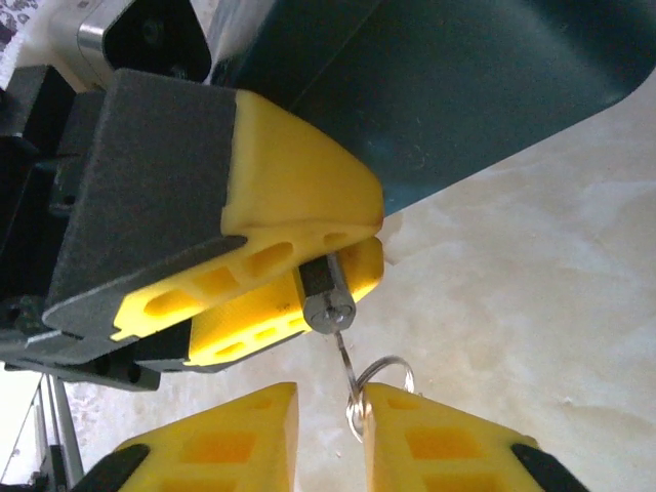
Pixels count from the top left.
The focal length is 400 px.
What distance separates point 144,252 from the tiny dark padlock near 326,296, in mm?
43 millimeters
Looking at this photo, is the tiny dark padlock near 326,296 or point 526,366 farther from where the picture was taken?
point 526,366
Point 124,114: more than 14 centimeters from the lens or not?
no
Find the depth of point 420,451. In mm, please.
71 millimeters
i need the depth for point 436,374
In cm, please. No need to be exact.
14 centimeters
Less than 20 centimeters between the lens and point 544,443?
yes
